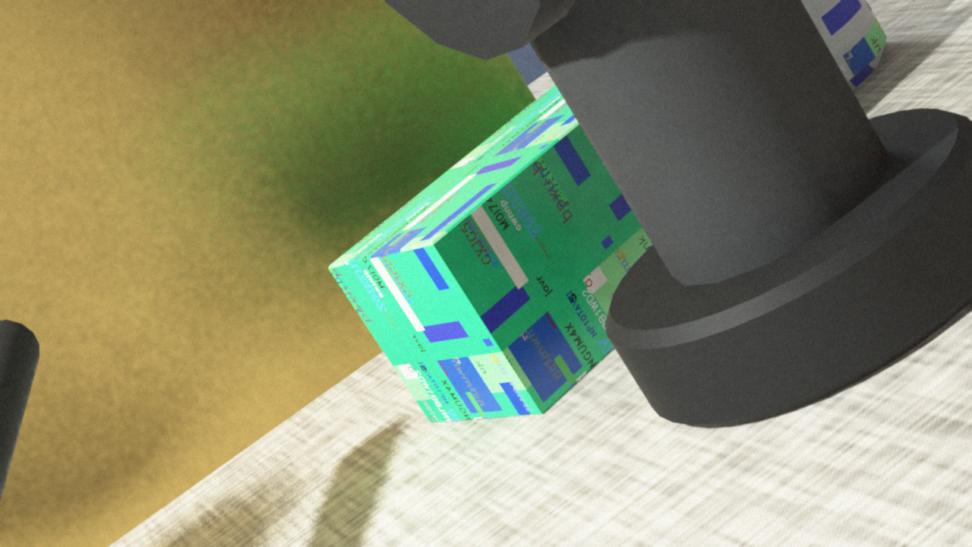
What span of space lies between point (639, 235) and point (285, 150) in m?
0.202

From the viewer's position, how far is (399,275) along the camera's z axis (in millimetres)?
667

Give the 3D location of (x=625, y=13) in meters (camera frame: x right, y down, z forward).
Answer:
(0.038, -0.071, 0.529)

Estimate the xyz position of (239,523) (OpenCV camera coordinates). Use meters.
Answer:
(-0.094, 0.095, 0.742)

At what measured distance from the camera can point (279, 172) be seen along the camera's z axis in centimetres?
82.7

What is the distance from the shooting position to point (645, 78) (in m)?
0.536

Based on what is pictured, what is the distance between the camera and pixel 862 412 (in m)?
0.515

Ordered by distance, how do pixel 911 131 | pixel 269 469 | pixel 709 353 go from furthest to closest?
pixel 269 469 → pixel 911 131 → pixel 709 353

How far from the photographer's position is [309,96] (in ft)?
2.716

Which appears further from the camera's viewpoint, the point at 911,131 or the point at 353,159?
the point at 353,159

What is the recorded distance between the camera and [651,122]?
542 millimetres

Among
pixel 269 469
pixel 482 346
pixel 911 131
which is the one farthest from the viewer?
pixel 269 469

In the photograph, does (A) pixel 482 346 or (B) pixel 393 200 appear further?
(B) pixel 393 200

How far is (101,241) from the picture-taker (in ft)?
2.647

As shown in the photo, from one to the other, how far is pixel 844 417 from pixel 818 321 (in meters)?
0.027

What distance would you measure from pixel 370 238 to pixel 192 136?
5.78 inches

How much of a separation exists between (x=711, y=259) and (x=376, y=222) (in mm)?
307

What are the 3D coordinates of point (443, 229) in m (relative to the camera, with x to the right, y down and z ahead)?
(-0.014, -0.015, 0.646)

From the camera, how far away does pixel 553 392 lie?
65.9 cm

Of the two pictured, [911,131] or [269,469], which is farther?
[269,469]

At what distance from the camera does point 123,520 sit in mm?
819

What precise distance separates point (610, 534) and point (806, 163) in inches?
4.60

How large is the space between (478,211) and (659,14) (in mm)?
140
